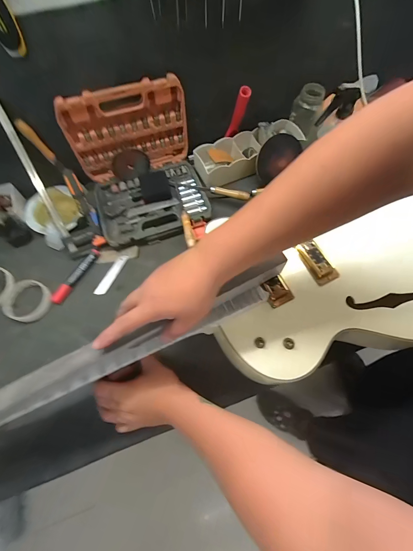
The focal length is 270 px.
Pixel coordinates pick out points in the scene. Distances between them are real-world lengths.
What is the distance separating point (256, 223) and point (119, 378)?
330 millimetres

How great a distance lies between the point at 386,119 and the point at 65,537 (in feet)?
5.11

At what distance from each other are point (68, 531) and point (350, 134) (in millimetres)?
1525

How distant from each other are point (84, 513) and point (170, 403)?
1120 millimetres

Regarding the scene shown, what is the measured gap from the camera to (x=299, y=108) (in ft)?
2.12

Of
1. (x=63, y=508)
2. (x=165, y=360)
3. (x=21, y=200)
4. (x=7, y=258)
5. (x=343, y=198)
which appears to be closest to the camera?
(x=343, y=198)

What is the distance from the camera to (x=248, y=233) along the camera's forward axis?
12.00 inches

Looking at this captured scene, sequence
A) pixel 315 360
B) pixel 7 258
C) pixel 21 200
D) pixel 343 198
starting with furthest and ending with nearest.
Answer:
pixel 21 200
pixel 7 258
pixel 315 360
pixel 343 198

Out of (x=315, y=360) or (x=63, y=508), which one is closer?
(x=315, y=360)

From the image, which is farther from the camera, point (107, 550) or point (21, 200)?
point (107, 550)

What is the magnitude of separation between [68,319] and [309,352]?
0.46 metres

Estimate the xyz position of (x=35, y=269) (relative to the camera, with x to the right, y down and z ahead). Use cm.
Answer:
(-36.2, -1.2, 56.2)

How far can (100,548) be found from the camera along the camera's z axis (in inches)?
41.61

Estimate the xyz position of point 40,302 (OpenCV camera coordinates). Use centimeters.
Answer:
(-34.1, 5.5, 54.5)

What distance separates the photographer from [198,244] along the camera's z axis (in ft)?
1.09

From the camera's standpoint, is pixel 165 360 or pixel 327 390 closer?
pixel 165 360

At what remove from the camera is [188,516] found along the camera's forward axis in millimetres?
1214

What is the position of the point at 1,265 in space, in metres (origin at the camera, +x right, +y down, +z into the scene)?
(-0.437, -0.021, 0.565)

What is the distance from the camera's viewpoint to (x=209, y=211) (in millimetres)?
624

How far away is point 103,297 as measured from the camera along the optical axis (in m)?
0.56

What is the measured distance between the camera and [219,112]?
643 millimetres

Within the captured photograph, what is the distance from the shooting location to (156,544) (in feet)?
3.69

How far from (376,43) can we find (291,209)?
0.72 metres
